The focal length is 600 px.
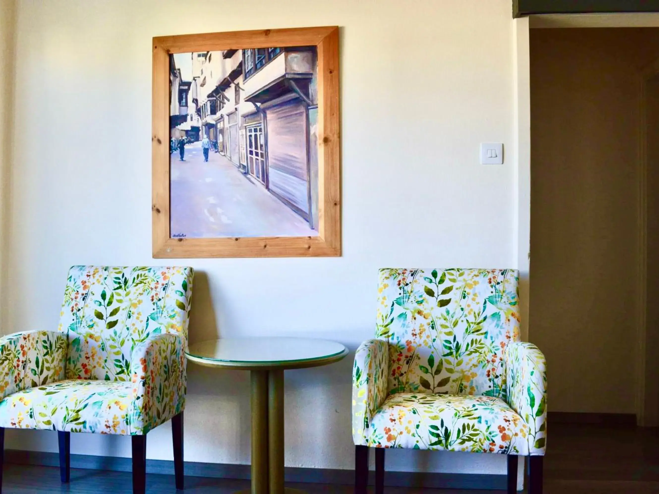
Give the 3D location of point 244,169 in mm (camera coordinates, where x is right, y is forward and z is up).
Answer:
(-391, 2726, 355)

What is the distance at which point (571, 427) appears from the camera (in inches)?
137

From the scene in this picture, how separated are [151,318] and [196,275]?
11.6 inches

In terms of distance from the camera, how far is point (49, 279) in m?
2.83

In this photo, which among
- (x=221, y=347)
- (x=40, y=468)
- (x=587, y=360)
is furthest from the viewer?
(x=587, y=360)

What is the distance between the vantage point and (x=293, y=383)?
2.64 metres

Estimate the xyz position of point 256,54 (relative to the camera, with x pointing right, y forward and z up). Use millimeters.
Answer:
(-329, 2696, 870)

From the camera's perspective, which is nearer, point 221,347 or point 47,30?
point 221,347

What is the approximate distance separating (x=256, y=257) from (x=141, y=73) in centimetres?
103

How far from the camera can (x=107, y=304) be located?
8.49 ft

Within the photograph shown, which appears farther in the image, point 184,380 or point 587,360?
point 587,360

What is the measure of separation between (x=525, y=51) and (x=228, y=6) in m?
1.33

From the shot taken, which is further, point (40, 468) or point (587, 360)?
point (587, 360)

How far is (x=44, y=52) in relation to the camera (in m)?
2.84

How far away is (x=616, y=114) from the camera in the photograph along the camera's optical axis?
358 cm

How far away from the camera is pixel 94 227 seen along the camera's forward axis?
2798mm

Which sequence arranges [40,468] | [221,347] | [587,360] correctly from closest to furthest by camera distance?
1. [221,347]
2. [40,468]
3. [587,360]

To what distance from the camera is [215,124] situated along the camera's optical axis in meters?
2.74

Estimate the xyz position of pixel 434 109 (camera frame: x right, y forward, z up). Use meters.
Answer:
(0.46, 2.62, 0.60)

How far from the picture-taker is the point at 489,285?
2394mm

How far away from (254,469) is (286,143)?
4.51 feet

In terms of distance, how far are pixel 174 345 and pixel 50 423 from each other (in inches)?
20.1

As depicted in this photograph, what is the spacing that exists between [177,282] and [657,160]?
2.80 meters
